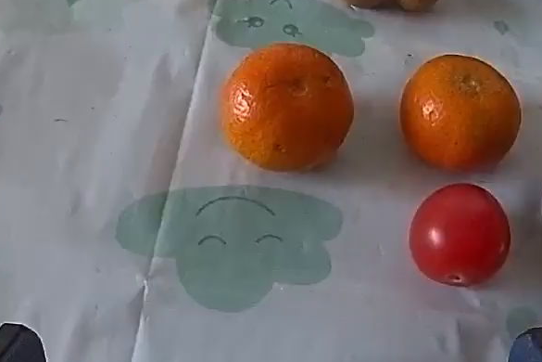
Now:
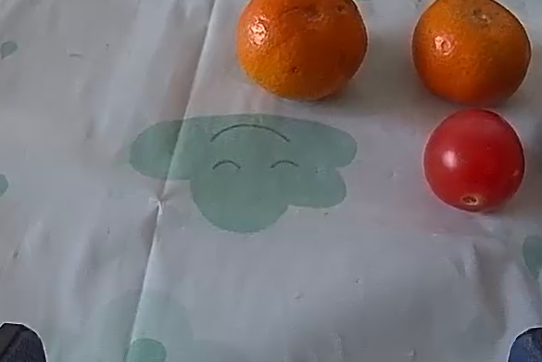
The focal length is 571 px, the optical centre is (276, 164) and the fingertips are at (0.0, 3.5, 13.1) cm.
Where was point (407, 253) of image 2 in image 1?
[391, 331]
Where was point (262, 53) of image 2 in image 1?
[246, 129]
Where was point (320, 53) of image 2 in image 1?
[304, 131]
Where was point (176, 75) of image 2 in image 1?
[162, 143]
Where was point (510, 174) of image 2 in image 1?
[495, 250]
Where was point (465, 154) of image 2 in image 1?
[450, 231]
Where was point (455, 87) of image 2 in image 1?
[443, 157]
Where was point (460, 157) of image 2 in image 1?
[446, 235]
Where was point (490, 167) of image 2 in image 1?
[475, 244]
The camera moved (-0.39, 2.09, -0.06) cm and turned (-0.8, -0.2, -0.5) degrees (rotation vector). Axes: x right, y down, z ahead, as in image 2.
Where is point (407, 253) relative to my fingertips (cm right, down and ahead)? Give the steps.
Same point in image 1: (391, 331)
Lens distortion: small
With the camera's turn undone = (391, 331) rotated by (0.8, 0.2, 0.5) degrees = (391, 323)
Shift in y = 323 − 253 = 70 px
Pixels from centre = 323 − 164 = 159 px
Depth = (focal length × move down − pixels from centre × move ahead) ÷ shift = (571 × 2.09 − 159 × (-0.06)) ÷ 70 = (1193.39 − (-9.54)) ÷ 70 = 1202.93 ÷ 70 = 17.2 cm
Right of the camera = (x − centre x) × depth ÷ focal length = (407 − 276) × 17.2 ÷ 571 = 3.9 cm
Down from the camera = (y − centre y) × depth ÷ focal length = (253 − 164) × 17.2 ÷ 571 = 2.7 cm
From the fingertips = (right, down, depth) − fingertips = (3.9, 2.7, 17.2) − (0.0, 3.5, 13.1) = (3.9, -0.8, 4.1) cm
Between the fingers? no
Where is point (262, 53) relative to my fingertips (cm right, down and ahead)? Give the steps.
Same point in image 1: (246, 129)
Lens distortion: small
With the camera's turn undone = (246, 129) rotated by (0.8, 0.2, 0.5) degrees = (248, 121)
Shift in y = 121 − 53 = 68 px
Pixels from centre = 121 − 164 = -43 px
Depth = (focal length × move down − pixels from centre × move ahead) ÷ shift = (571 × 2.09 − (-43) × (-0.06)) ÷ 68 = (1193.39 − 2.58) ÷ 68 = 1190.81 ÷ 68 = 17.5 cm
Right of the camera = (x − centre x) × depth ÷ focal length = (262 − 276) × 17.5 ÷ 571 = -0.4 cm
Down from the camera = (y − centre y) × depth ÷ focal length = (53 − 164) × 17.5 ÷ 571 = -3.4 cm
From the fingertips = (right, down, depth) − fingertips = (-0.4, -3.4, 17.5) − (0.0, 3.5, 13.1) = (-0.4, -6.9, 4.4) cm
Between the fingers? no
